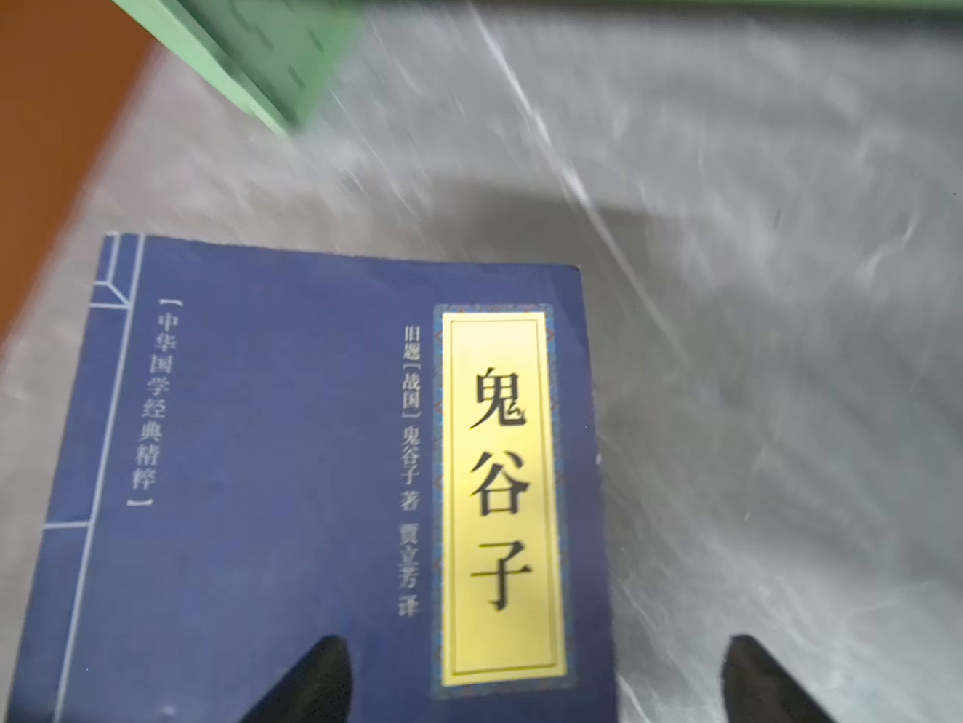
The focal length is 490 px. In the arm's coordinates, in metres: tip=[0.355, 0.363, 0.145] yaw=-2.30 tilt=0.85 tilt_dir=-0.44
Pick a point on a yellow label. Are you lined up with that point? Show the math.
Yellow label: pixel (504, 602)
Going straight down, the gripper lands at: (567, 639)
Error right in the picture ≈ -0.014 m
Error up in the picture ≈ 0.008 m
Picture right, in the arm's axes = (cos(yaw), sin(yaw)) = (cos(-2.30), sin(-2.30)) = (-0.666, -0.746)
Picture up, in the arm's axes = (-sin(yaw), cos(yaw)) = (0.746, -0.666)
Move = error right × picture right + error up × picture up = -0.014 × (-0.666, -0.746) + 0.008 × (0.746, -0.666) = (0.015, 0.005) m
New position = tip + move = (0.355, 0.363) + (0.015, 0.005) = (0.370, 0.368) m
Distance to move = √(0.015² + 0.005²) = 0.016 m
Lined up (within 0.02 m)? 0.016 < 0.02, so yes
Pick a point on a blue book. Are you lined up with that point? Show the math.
Blue book: pixel (329, 465)
Going straight down, the gripper lands at: (567, 639)
Error right in the picture ≈ -0.054 m
Error up in the picture ≈ 0.039 m
Picture right, in the arm's axes = (cos(yaw), sin(yaw)) = (cos(-2.30), sin(-2.30)) = (-0.666, -0.746)
Picture up, in the arm's axes = (-sin(yaw), cos(yaw)) = (0.746, -0.666)
Move = error right × picture right + error up × picture up = -0.054 × (-0.666, -0.746) + 0.039 × (0.746, -0.666) = (0.065, 0.014) m
New position = tip + move = (0.355, 0.363) + (0.065, 0.014) = (0.420, 0.377) m
Distance to move = √(0.065² + 0.014²) = 0.066 m
Lined up (within 0.02 m)? 0.066 ≥ 0.02, so no
